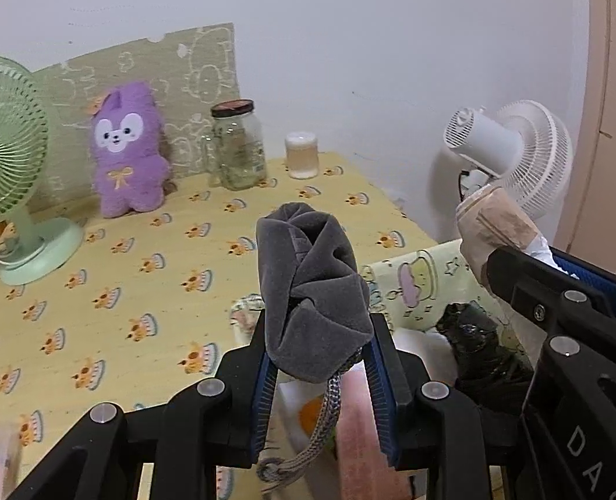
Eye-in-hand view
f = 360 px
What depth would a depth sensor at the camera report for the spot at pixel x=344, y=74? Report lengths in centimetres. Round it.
64
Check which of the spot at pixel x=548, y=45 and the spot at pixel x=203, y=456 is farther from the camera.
spot at pixel x=548, y=45
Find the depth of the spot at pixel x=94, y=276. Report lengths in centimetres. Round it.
41
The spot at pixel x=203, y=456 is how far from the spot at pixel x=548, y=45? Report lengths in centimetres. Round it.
114
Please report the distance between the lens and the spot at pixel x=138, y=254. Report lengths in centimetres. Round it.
45
